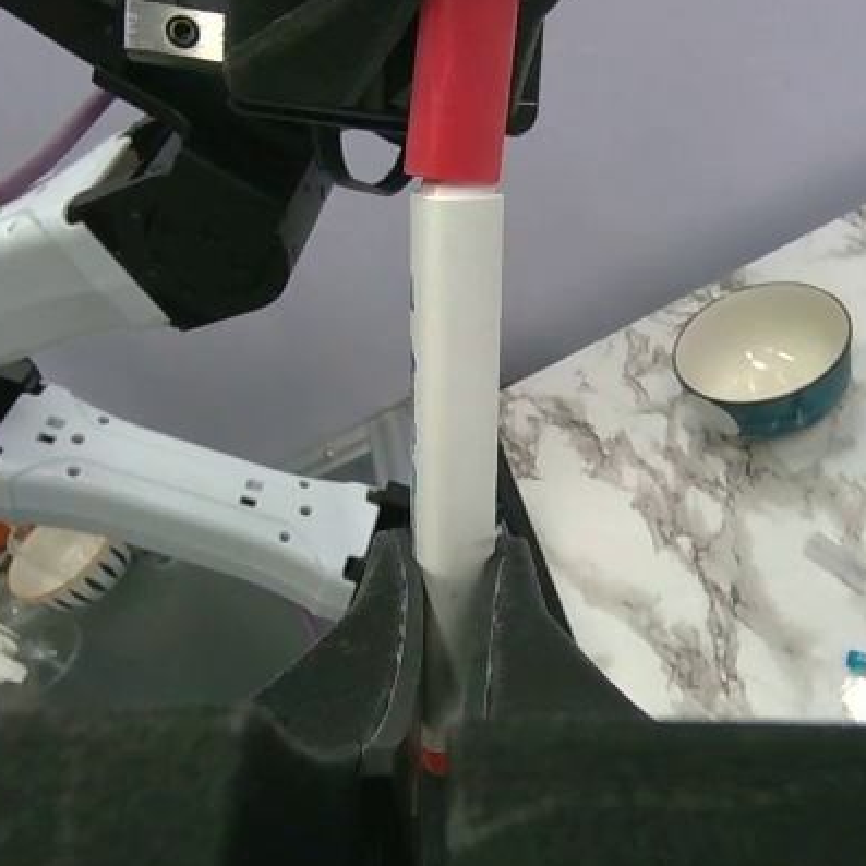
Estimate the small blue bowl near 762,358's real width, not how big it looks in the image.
about 4.2 inches
